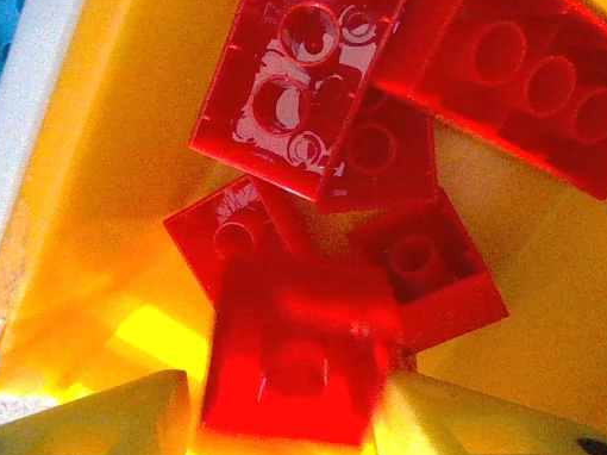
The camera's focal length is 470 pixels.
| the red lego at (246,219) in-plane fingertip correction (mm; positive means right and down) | -10, -12 |
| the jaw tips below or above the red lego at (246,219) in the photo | below |
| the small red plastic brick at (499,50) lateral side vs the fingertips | right |
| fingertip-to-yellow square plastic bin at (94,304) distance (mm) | 60 |
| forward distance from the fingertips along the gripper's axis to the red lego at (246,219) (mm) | 53 |
